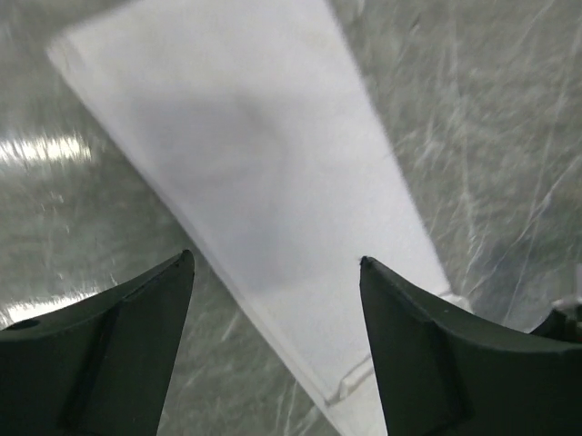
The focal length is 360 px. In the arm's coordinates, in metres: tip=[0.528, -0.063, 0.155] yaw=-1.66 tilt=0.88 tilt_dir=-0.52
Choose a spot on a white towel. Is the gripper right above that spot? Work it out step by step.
White towel: at (233, 102)
Where the gripper would land: (207, 227)
Offset right in the image ≈ 0.018 m
Offset up in the image ≈ 0.089 m
Image right, in the arm's axes = (cos(yaw), sin(yaw)) = (cos(-1.66), sin(-1.66)) = (-0.089, -0.996)
Image up, in the arm's axes = (-sin(yaw), cos(yaw)) = (0.996, -0.089)
Move = offset right * image right + offset up * image up = 0.018 * (-0.089, -0.996) + 0.089 * (0.996, -0.089) = (0.087, -0.026) m
Target = tip + move = (0.528, -0.063) + (0.087, -0.026) = (0.615, -0.089) m
Distance to move = sqrt(0.087^2 + (-0.026)^2) = 0.091 m
Lined up (within 0.02 m)? 0.091 >= 0.02, so no
